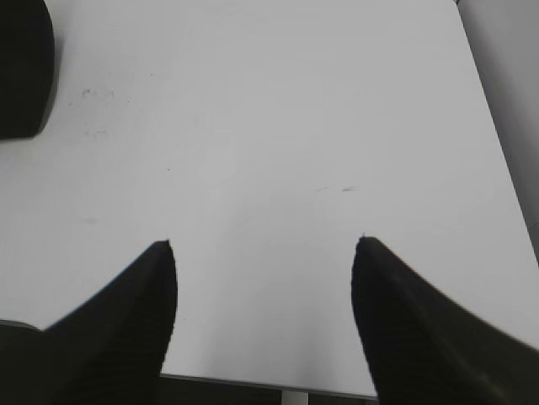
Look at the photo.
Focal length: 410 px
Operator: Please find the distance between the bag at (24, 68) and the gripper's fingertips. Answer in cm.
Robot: Approx. 33.8 cm
